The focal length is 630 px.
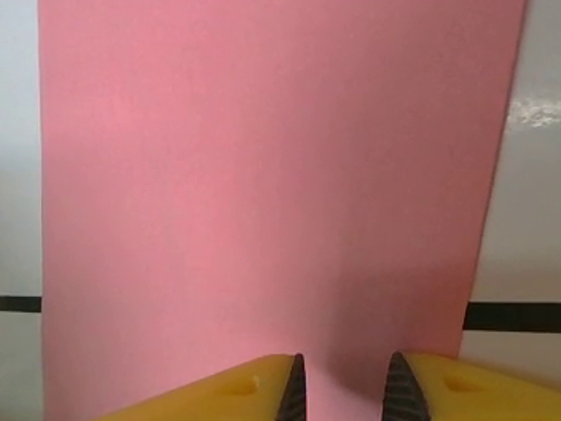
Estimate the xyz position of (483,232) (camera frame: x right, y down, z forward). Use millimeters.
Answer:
(26, 3, 80)

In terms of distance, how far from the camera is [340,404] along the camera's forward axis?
102 mm

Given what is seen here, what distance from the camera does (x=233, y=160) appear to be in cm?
10.4

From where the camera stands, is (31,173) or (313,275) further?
(31,173)

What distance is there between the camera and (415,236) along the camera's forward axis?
86 mm

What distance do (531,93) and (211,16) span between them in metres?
0.05

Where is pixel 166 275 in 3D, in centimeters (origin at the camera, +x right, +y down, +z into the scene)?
(-2.1, 1.2, 12.1)

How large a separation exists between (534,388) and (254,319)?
0.05m

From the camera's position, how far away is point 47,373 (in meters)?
0.16

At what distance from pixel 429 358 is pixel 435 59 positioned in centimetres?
4.0

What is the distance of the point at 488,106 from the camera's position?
2.96 inches

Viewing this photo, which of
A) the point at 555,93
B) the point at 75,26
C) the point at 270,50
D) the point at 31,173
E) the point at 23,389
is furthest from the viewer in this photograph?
the point at 23,389

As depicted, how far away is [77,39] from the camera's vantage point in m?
0.12

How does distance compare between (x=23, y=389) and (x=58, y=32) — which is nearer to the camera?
(x=58, y=32)

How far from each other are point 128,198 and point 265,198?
0.111ft

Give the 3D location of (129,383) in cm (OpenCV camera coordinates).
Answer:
(-3.1, 3.5, 13.7)

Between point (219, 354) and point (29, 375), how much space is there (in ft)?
0.22

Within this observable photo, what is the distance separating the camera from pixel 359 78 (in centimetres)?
8.6

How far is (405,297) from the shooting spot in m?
0.09

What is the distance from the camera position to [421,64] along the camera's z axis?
79 mm

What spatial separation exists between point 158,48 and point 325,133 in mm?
36

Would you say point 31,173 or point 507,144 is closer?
point 507,144

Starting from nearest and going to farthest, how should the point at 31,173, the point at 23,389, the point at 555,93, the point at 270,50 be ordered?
1. the point at 555,93
2. the point at 270,50
3. the point at 31,173
4. the point at 23,389
